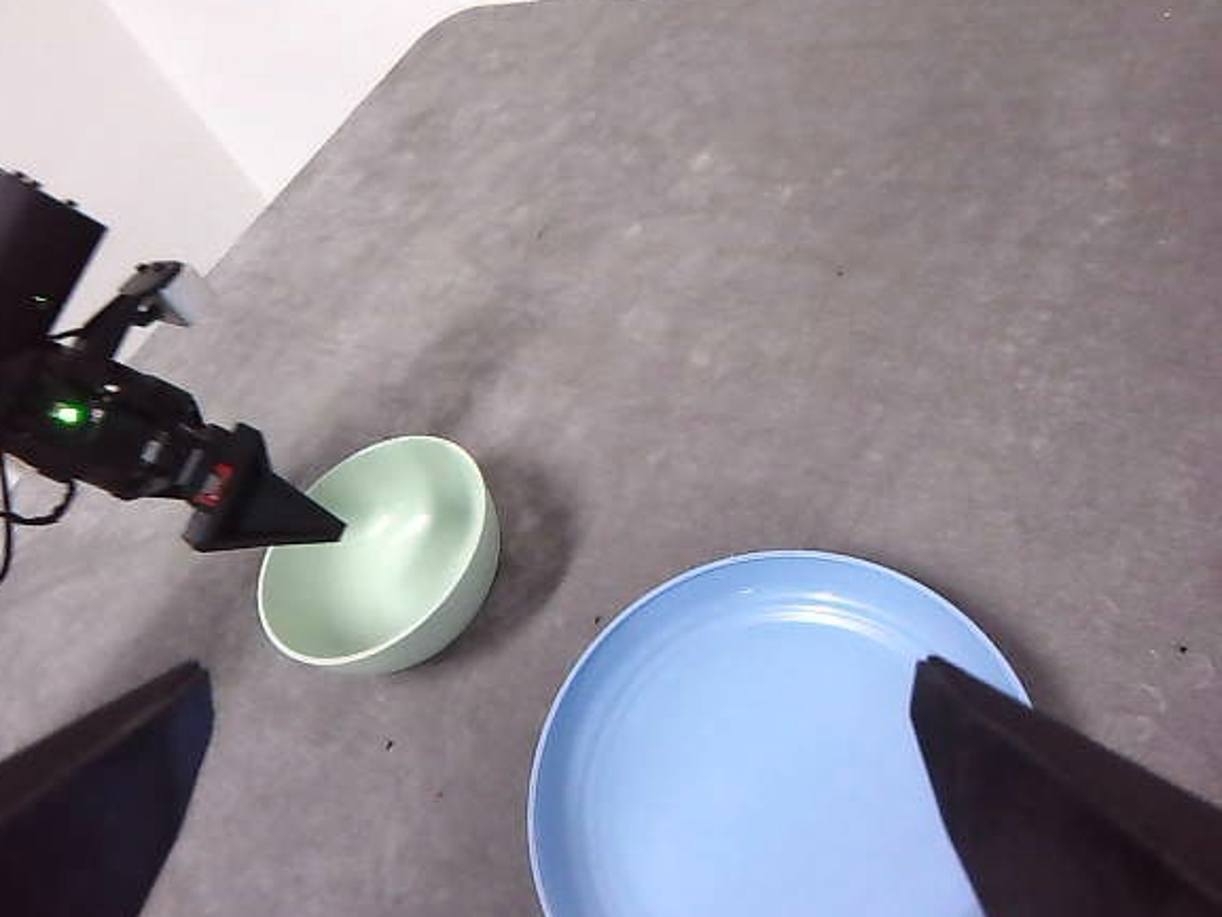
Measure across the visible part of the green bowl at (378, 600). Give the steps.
Physical span: about 13.5 cm
Edge pixels: (316, 664), (461, 447)
Apparent span = sqrt((461 - 316)^2 + (664 - 447)^2) = 261 px
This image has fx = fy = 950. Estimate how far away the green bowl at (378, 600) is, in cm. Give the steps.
Distance from the camera = focal length * physical span / apparent span = 950 * 13.5 / 261 = 49.1 cm
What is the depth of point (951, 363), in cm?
47.0
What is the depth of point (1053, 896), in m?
0.093
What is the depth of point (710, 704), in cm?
41.1
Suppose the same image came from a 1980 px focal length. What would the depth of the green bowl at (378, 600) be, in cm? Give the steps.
Distance from the camera = focal length * physical span / apparent span = 1980 * 13.5 / 261 = 102.4 cm
